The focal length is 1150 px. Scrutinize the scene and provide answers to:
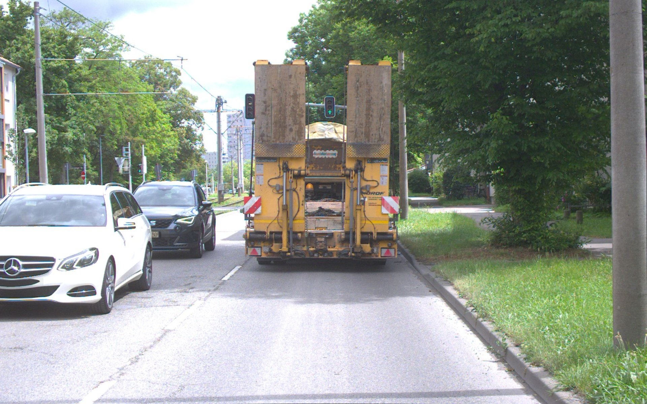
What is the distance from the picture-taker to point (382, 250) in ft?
61.5

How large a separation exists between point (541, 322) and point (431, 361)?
4.00 feet

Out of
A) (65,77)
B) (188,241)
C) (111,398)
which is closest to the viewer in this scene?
(111,398)

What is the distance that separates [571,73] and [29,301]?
10.7 meters

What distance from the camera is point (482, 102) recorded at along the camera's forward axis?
20.4 meters

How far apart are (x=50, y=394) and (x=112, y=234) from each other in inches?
213

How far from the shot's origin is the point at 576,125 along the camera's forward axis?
2080 cm

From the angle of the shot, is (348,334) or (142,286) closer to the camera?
(348,334)

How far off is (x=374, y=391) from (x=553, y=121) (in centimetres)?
1251

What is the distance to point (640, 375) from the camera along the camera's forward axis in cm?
707

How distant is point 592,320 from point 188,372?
3.35 m

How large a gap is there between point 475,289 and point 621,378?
6.66m

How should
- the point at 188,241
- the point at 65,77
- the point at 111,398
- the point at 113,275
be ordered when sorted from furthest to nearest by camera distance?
1. the point at 65,77
2. the point at 188,241
3. the point at 113,275
4. the point at 111,398

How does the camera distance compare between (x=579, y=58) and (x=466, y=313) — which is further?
(x=579, y=58)

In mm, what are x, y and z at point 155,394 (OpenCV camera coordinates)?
(-1203, 1420, 8380)

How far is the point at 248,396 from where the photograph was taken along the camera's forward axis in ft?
27.2

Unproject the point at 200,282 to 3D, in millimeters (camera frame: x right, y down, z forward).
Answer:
(-1852, 1291, 17660)

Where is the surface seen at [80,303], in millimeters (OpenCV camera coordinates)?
(-2641, 1155, 12650)

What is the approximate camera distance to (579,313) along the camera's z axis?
1053 centimetres

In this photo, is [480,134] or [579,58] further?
[480,134]

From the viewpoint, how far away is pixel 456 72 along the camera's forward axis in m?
21.6

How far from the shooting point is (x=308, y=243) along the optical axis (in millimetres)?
18729

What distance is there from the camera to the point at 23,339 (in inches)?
452
